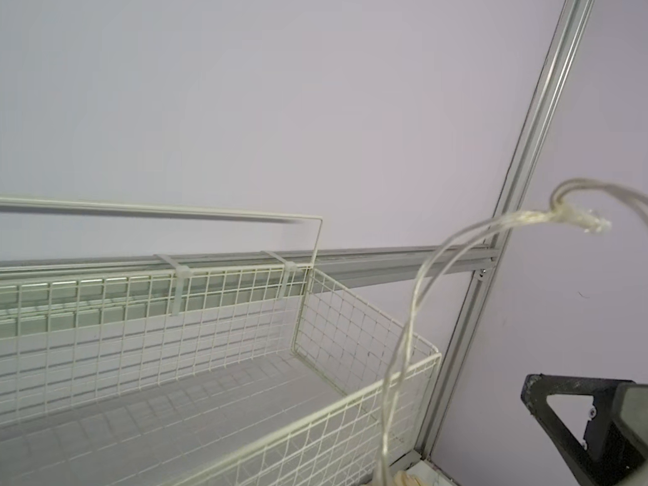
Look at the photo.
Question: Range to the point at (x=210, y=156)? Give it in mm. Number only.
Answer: 318

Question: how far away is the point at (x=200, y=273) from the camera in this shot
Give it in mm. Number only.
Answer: 312

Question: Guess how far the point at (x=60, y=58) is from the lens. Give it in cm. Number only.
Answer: 24.8

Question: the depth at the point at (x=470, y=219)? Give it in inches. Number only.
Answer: 24.8

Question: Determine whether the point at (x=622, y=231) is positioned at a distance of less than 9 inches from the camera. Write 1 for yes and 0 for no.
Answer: 0

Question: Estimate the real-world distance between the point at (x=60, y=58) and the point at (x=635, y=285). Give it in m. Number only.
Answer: 0.677

